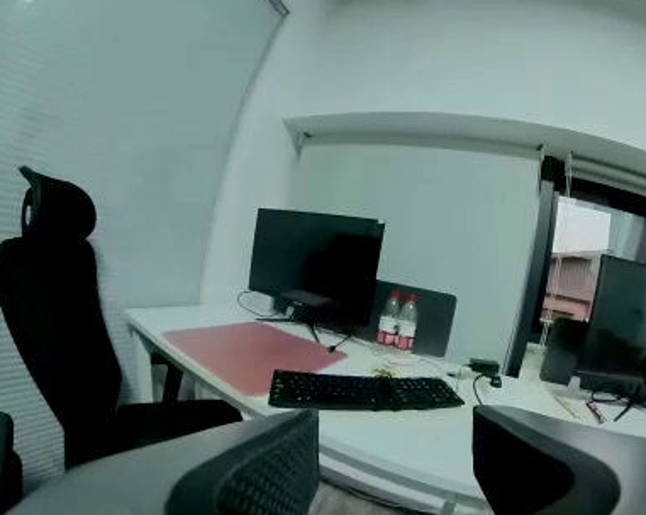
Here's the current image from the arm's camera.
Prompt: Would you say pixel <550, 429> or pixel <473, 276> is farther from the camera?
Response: Pixel <473, 276>

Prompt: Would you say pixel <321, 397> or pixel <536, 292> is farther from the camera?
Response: Pixel <536, 292>

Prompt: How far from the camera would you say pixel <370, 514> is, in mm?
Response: 755 millimeters

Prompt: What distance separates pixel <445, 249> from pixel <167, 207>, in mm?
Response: 1140 millimeters

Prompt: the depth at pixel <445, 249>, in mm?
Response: 1012 millimeters

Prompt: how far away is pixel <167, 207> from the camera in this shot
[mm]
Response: 980 millimeters

